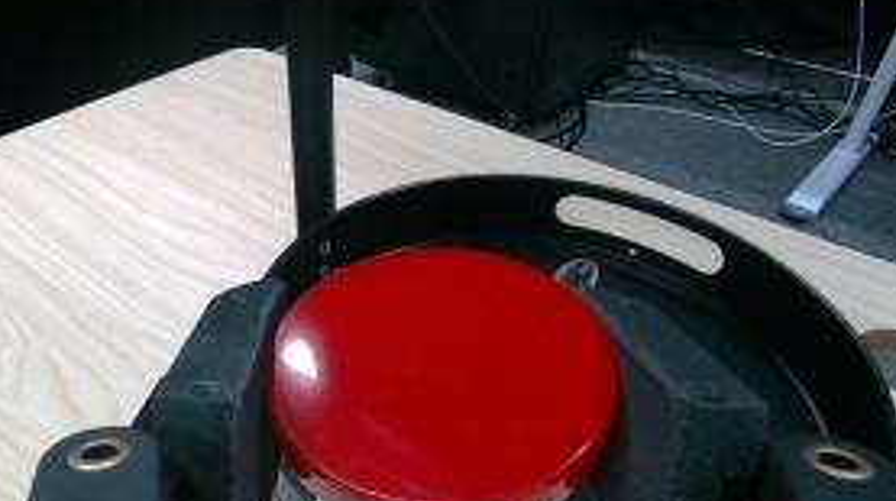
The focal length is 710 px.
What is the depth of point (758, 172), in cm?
172.2
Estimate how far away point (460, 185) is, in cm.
38.2
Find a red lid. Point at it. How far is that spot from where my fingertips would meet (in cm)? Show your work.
Where the fingertips would meet: at (416, 331), depth ≈ 11.2 cm
Red lid: at (444, 379), depth ≈ 7.9 cm
Forward = object depth - fingertip depth = 7.9 - 11.2 = -3.3 cm
Right of the fingertips ≈ 0.1 cm
Down from the fingertips ≈ 0.4 cm
Distance = √(forward² + right² + down²) = √((-3.3)² + 0.1² + 0.4²) = 3.3 cm
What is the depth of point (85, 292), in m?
0.37
